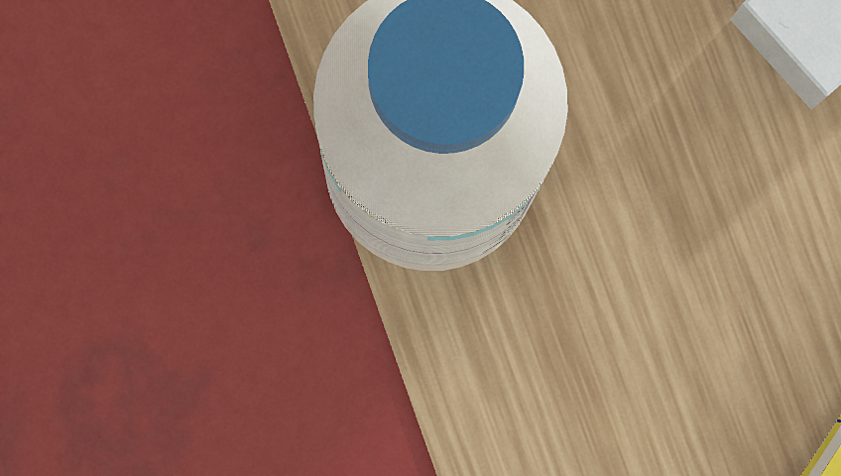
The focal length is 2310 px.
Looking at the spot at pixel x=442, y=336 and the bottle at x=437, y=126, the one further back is the spot at pixel x=442, y=336.
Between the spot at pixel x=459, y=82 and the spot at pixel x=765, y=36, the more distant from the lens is the spot at pixel x=765, y=36.
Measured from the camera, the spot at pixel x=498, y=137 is 18 inches away.
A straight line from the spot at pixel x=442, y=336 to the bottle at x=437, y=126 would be 6 inches long.
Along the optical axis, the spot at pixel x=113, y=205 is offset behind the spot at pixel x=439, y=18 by 6 inches.
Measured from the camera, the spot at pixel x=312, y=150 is 23 inches away.
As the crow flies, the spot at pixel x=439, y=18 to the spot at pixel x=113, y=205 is 7 inches.
